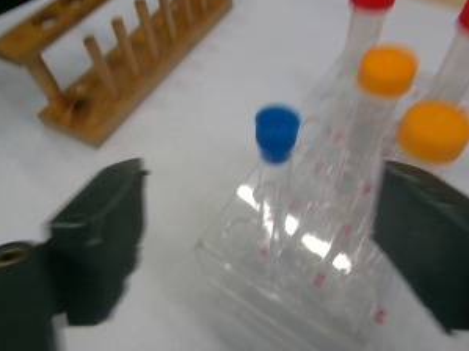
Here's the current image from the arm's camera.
**Question:** Were the wrist camera rolled upside down about its lens axis, would the blue cap at pixel column 278, row 118 show up to the left or right of the end red-capped tube at pixel column 374, row 0?
**Answer:** Right

**Question:** Going straight to the blue cap at pixel column 278, row 118 from the end red-capped tube at pixel column 374, row 0, does the wrist move toward the image's right or left side?
**Answer:** Left

**Question:** If a banner gradually covered the image from the top down, which of the blue cap at pixel column 278, row 118 or the end red-capped tube at pixel column 374, row 0 would be hidden first?
**Answer:** The end red-capped tube

